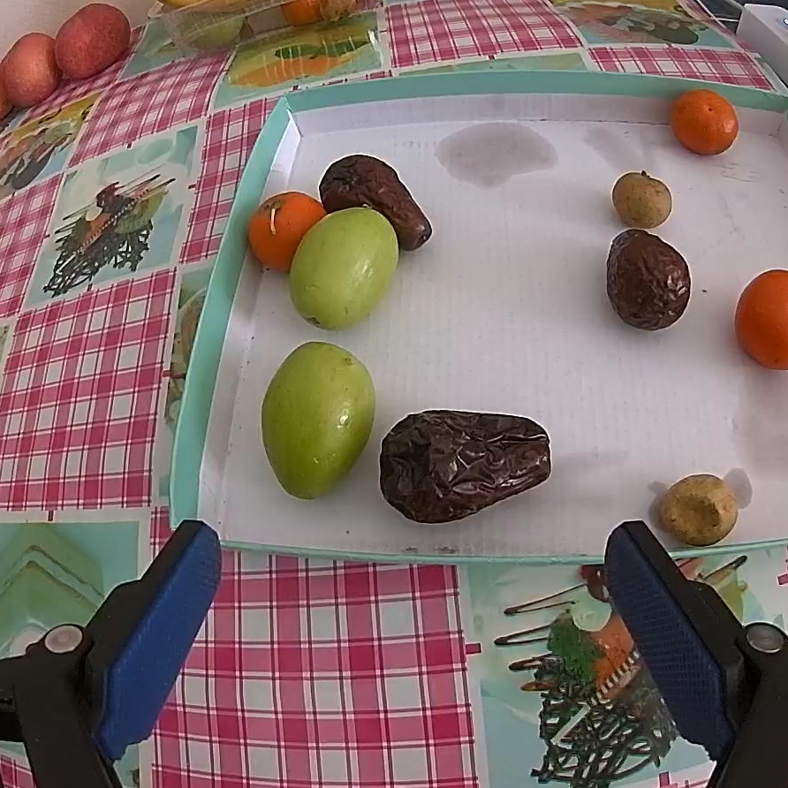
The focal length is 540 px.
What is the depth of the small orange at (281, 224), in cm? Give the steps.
True size ≈ 3.6 cm
Opposite edges: (257, 262), (303, 192)
Size in the image = √((303 - 257)² + (262 - 192)²) = 84 px
Distance from the camera = focal length · true size / size in the image = 540 · 3.6 / 84 = 23.1 cm
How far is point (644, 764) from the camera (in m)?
0.132
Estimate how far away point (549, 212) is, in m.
0.231
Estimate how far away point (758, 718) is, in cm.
5.1
